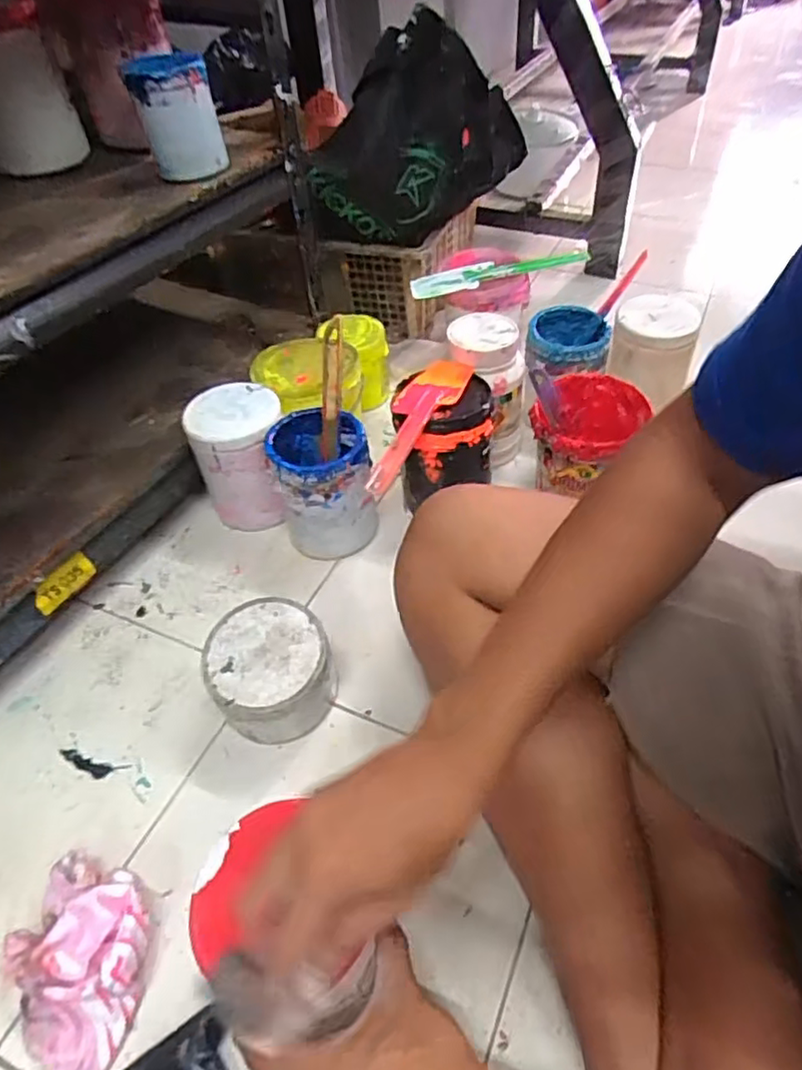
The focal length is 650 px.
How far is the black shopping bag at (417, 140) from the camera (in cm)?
85.2
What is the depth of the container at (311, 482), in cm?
70.2
